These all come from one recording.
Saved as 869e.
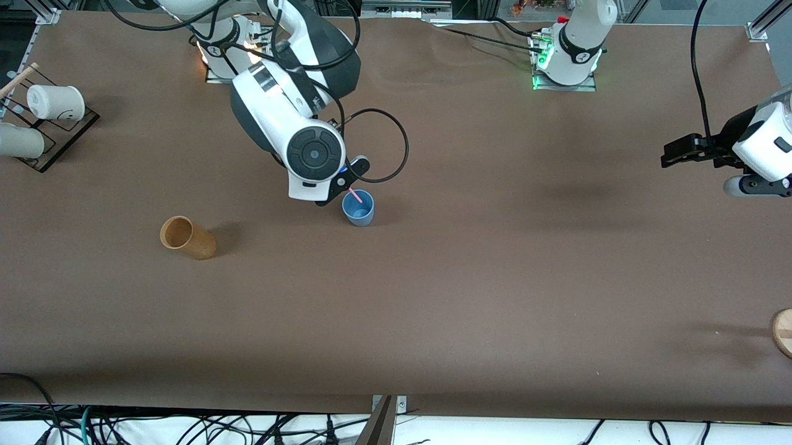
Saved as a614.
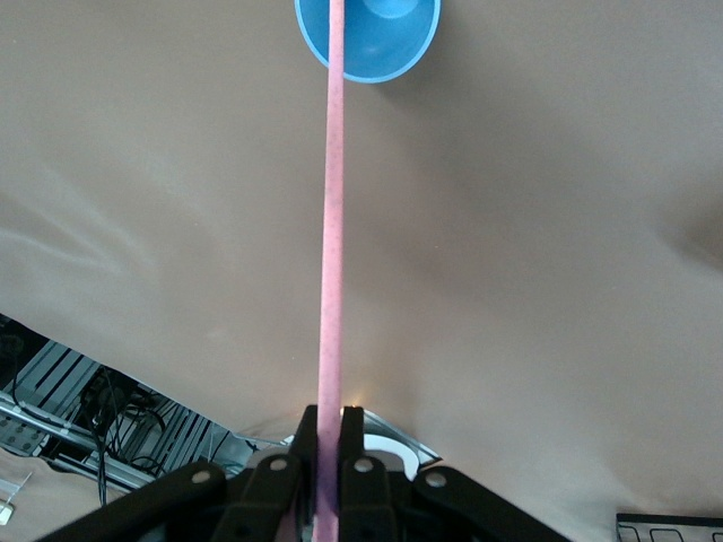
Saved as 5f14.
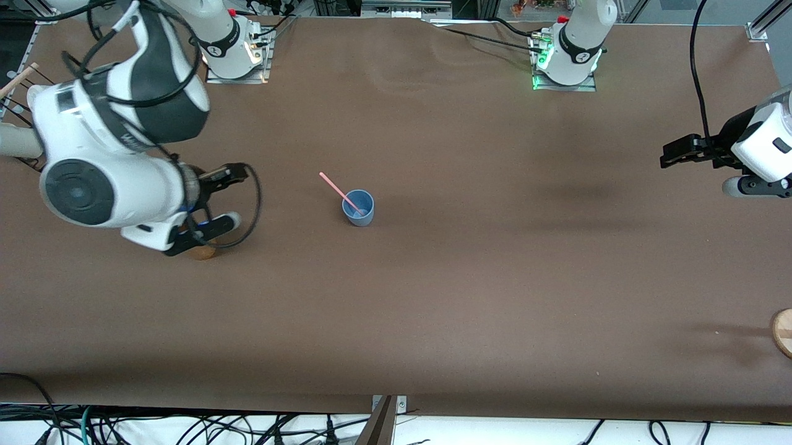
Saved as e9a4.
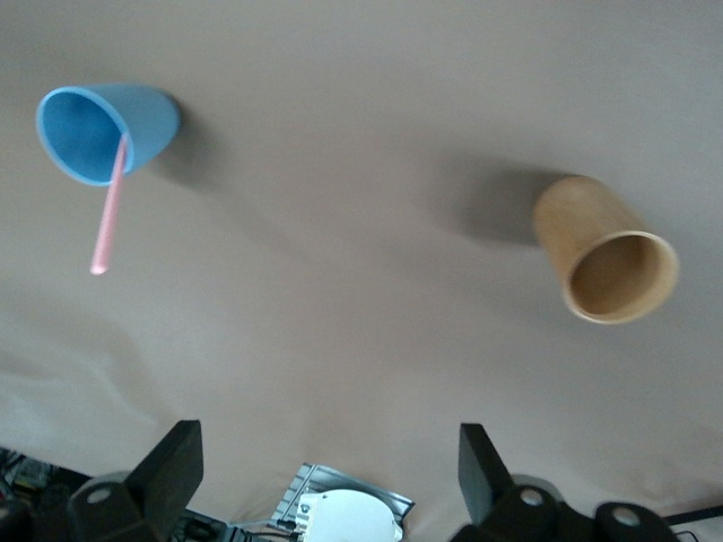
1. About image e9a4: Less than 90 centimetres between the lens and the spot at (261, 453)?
Yes.
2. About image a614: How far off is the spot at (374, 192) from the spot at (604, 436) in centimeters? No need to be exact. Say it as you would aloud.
Forty-nine centimetres.
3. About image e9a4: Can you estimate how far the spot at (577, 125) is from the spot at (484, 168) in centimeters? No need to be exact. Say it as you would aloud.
Nine centimetres.
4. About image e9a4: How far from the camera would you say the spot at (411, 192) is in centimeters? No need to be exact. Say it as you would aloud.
Forty-five centimetres.
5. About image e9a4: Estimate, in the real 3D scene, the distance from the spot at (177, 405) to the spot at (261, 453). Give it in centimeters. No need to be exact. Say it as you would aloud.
Fifteen centimetres.
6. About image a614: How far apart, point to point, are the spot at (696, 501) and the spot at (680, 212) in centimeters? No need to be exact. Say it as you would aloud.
Fifty-five centimetres.
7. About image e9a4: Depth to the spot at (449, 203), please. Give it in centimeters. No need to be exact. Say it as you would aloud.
Forty-five centimetres.
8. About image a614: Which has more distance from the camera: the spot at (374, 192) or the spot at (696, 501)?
The spot at (696, 501).
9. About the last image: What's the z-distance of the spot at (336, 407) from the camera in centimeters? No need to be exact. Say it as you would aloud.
Sixty-two centimetres.
